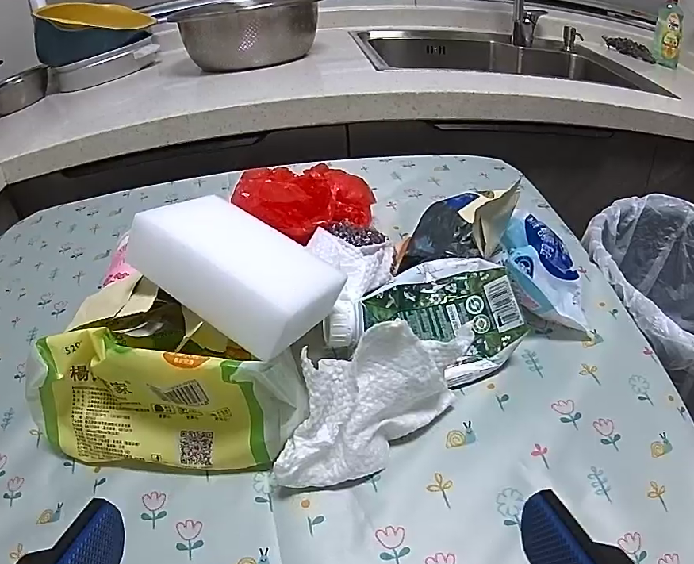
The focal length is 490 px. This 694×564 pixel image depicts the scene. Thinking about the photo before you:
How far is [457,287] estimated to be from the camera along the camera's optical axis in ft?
1.046

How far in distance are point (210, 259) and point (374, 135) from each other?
0.464m

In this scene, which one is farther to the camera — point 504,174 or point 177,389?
point 504,174

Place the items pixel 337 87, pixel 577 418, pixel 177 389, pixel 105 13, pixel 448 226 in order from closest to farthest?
pixel 177 389
pixel 577 418
pixel 448 226
pixel 337 87
pixel 105 13

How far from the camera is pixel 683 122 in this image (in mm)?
628

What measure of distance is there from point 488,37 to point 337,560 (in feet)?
3.715

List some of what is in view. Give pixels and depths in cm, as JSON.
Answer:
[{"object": "steel bowl", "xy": [250, 31], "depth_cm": 69.7}, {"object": "blue-white packet", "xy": [547, 265], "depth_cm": 33.5}, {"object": "crumpled white paper towel", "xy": [369, 404], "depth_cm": 24.5}, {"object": "white foam block", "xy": [238, 273], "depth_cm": 22.4}, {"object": "yellow bag", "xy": [159, 408], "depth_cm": 25.7}, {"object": "green wrapper", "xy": [444, 312], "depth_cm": 31.4}]

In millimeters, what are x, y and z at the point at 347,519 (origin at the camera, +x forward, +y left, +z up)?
(235, -1, -124)

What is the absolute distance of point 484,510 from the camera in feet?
0.768

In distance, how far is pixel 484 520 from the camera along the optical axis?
22.9 centimetres

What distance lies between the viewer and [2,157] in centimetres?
58.6

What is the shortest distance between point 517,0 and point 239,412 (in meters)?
1.067

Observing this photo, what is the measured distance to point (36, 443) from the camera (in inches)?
10.90

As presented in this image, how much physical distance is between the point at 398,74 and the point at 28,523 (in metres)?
0.683

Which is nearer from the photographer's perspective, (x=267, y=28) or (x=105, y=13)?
(x=267, y=28)

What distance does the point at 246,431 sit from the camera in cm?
24.9

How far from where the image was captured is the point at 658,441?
256 mm

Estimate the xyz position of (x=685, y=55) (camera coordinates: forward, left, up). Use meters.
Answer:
(1.016, -0.941, 0.671)
